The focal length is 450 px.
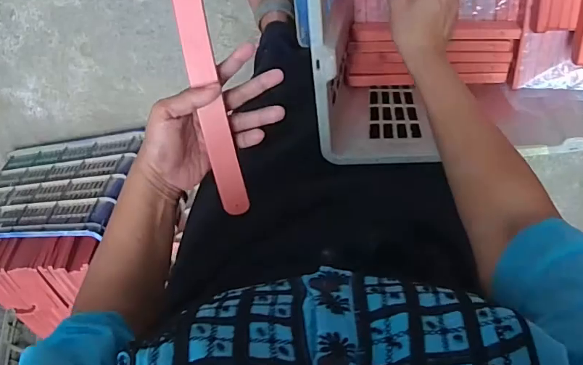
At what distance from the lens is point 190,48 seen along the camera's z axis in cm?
36.4

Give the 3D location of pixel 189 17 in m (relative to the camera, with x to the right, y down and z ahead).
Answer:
(-0.090, -0.137, 0.356)

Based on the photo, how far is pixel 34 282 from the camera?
0.894 m

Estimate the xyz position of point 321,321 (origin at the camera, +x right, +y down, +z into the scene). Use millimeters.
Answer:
(14, 74, 230)

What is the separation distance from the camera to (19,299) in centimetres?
96.0

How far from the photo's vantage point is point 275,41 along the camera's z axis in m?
0.819

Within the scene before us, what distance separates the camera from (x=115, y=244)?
35.5cm

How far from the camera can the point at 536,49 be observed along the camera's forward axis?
1.687ft

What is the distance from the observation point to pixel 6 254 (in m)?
0.956

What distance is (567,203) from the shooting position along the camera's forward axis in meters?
1.247

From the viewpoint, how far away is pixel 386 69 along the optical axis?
0.575 meters
